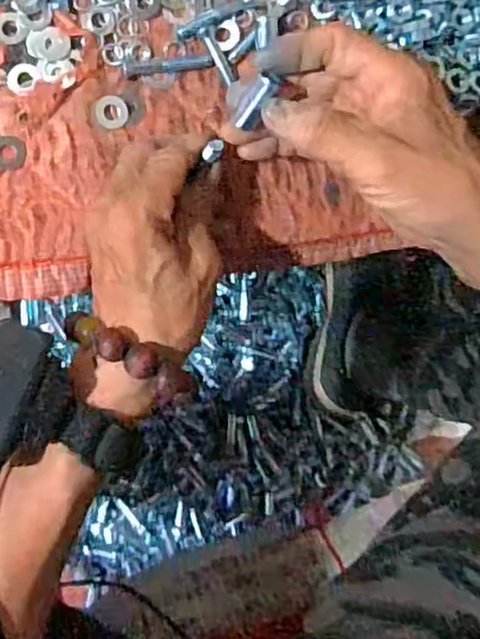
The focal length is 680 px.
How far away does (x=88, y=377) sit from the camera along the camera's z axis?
364mm

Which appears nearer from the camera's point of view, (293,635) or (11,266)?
(11,266)

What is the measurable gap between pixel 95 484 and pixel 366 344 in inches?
19.64

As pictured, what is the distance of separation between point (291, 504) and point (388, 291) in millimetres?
302

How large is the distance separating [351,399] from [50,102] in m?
0.544

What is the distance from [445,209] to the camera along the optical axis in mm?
346

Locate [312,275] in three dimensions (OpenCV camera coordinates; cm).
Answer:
(8.6, -6.1, 88.7)

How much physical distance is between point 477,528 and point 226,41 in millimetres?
366

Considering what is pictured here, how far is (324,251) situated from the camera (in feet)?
1.538

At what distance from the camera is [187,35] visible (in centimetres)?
40.5

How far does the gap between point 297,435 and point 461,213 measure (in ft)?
1.954

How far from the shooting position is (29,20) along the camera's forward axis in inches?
14.91

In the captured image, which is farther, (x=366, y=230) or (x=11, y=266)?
(x=366, y=230)

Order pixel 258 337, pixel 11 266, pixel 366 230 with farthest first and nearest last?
pixel 258 337 → pixel 366 230 → pixel 11 266

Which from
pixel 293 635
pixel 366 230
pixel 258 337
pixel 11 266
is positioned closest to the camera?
pixel 11 266

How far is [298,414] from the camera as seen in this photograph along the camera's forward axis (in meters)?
0.904

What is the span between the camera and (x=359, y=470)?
0.944m

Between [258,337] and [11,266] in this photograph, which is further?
[258,337]

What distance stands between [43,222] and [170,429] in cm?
48.0

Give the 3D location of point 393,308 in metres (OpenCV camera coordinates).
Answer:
(0.152, -0.019, 0.752)

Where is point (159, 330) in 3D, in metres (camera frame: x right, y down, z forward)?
(-0.043, 0.004, 0.364)

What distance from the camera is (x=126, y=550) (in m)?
0.857

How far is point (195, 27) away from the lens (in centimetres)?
40.5
